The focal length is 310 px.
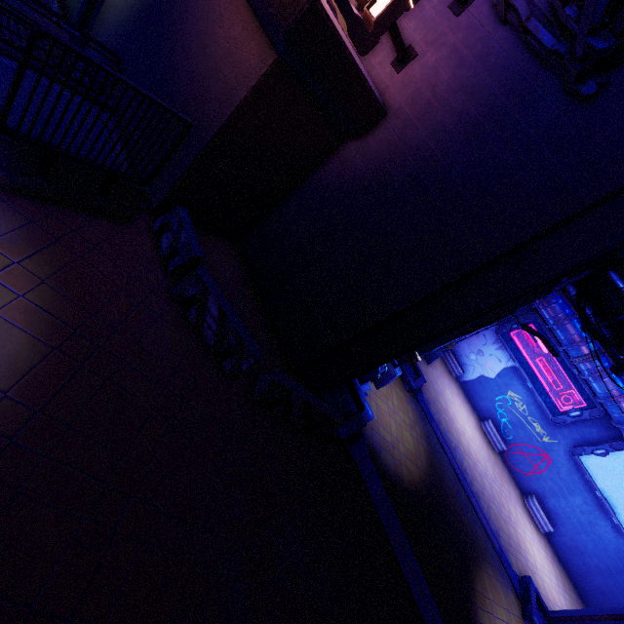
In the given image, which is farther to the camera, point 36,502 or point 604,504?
point 604,504

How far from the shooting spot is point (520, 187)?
6.24 metres

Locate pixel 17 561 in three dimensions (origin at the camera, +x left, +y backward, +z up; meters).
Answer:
(3.36, -3.55, -2.84)

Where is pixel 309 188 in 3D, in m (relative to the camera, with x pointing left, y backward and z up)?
(0.07, -8.98, 3.55)

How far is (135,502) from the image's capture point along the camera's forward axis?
4676 millimetres

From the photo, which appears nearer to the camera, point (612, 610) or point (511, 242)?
point (511, 242)

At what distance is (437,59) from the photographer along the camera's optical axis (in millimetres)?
7180

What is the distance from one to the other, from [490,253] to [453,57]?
455 cm

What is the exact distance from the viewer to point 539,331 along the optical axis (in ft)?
71.9

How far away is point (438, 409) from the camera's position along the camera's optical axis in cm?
1794

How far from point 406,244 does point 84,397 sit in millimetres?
6979

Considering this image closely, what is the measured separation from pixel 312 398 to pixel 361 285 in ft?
10.2

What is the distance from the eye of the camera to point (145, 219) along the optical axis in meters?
7.74

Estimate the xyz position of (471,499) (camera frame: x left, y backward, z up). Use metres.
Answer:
(-7.54, -14.76, -8.88)

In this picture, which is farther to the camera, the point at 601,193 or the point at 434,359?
the point at 434,359

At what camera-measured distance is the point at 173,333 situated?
6.68 meters

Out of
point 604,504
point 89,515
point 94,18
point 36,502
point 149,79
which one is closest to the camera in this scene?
point 36,502

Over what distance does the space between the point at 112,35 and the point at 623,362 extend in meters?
18.1

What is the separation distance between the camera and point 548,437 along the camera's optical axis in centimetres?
2253

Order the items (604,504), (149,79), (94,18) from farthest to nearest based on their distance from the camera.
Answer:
(604,504) → (94,18) → (149,79)

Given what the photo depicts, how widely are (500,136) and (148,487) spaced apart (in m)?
9.22

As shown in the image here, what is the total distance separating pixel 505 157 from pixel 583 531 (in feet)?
91.0

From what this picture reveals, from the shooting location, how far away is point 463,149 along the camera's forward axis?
6820 mm
